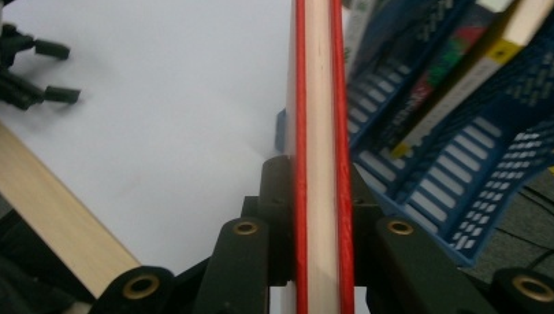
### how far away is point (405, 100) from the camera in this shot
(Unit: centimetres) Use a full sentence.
Point (405, 100) appears at a camera distance of 30.4 centimetres.

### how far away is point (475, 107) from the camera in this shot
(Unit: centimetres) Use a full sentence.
Point (475, 107) appears at a camera distance of 34.7 centimetres.

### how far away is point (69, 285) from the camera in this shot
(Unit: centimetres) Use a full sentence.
Point (69, 285) appears at a camera distance of 43.6 centimetres.

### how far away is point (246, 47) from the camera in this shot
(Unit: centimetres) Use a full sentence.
Point (246, 47) appears at a camera distance of 47.9 centimetres.

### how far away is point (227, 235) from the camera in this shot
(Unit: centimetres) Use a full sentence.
Point (227, 235) appears at a camera distance of 6.9 centimetres.

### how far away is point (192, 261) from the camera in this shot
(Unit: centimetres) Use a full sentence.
Point (192, 261) appears at a camera distance of 36.3 centimetres.

